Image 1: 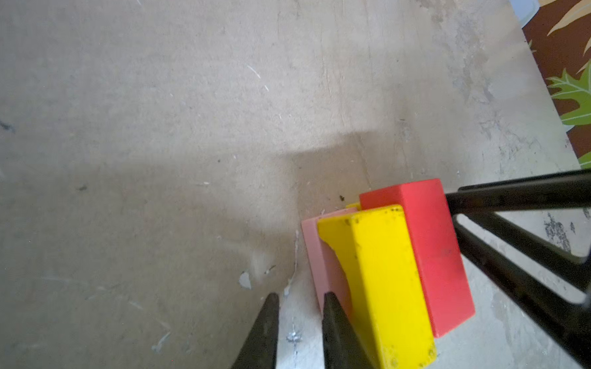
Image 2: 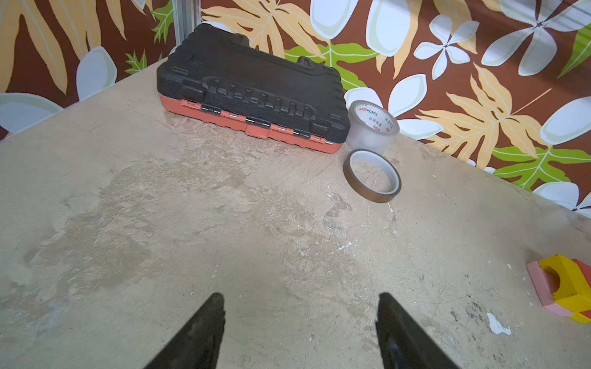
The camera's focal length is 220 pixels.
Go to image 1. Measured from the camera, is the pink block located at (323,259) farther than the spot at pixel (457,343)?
no
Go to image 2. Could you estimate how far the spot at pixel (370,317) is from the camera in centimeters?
Roughly 22.3 cm from the viewpoint.
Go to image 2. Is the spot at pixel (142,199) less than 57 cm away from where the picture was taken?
yes
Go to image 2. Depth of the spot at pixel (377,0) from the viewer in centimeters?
Roughly 37.8 cm.
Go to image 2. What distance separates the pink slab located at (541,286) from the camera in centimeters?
30.3 cm.
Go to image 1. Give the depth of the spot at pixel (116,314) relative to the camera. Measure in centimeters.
8.7 cm, roughly.
